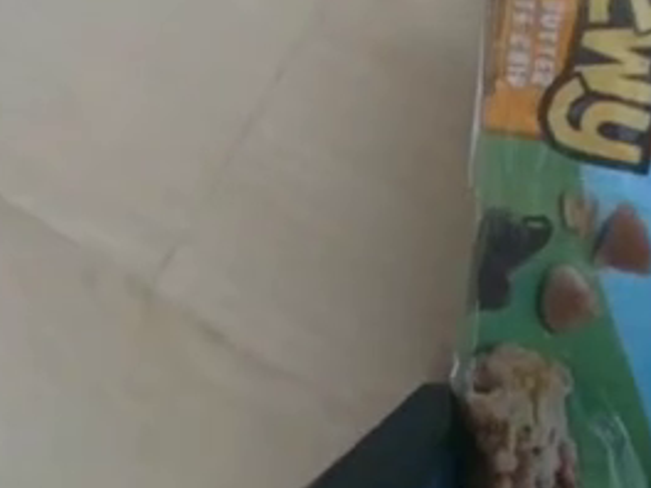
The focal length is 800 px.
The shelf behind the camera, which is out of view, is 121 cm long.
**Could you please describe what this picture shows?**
A colourful snack packet with green, orange and blue areas is partly in view on the right, over a pale beige surface with faint lines, with a dark object at the bottom edge.

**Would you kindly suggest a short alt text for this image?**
Chewy snack packet on a beige surface

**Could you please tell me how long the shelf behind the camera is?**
The shelf behind the camera is 121 cm long.

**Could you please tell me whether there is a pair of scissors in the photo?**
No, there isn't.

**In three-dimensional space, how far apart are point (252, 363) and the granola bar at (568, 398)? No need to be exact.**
4 centimetres

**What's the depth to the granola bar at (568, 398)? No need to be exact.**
8 centimetres

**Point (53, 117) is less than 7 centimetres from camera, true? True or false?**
false

